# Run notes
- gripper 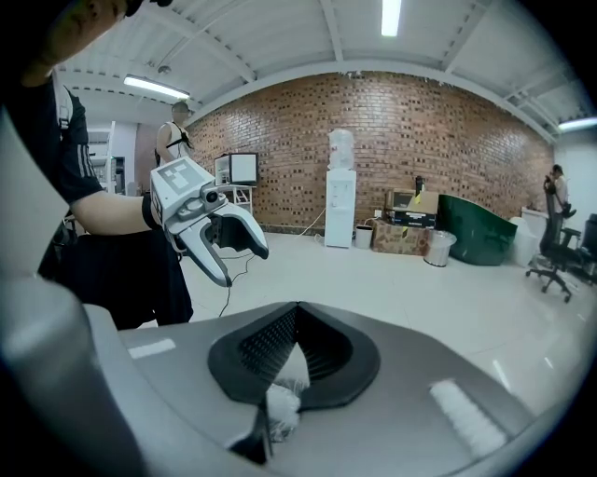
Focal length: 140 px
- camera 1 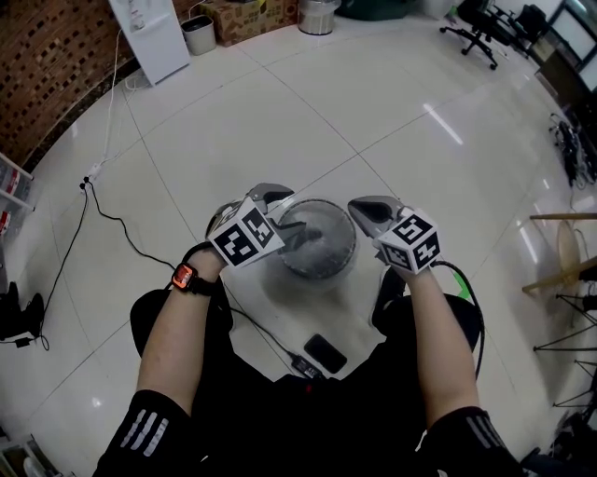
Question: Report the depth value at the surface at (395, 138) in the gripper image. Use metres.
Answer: Roughly 1.34 meters.

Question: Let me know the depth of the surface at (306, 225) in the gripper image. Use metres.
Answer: 2.04 meters, roughly.

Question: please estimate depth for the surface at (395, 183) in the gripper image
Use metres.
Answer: 1.50 meters, roughly.

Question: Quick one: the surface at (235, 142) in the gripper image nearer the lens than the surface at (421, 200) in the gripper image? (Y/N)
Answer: N.

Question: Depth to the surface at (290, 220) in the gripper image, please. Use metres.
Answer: It's roughly 2.11 meters from the lens.

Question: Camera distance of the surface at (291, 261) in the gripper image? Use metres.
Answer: Somewhere near 1.26 meters.

